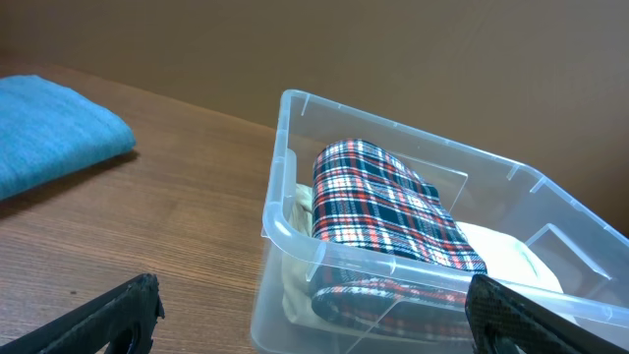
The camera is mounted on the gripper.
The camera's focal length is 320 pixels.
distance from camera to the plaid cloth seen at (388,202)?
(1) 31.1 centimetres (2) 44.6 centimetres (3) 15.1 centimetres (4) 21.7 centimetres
1
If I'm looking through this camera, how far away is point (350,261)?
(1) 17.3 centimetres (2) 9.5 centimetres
1
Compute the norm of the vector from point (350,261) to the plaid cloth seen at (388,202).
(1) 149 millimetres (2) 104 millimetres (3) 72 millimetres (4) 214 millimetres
1
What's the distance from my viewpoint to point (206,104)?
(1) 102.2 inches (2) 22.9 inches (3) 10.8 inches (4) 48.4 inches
2
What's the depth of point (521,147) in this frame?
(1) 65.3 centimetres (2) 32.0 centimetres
1
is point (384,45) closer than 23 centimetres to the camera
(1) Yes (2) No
2
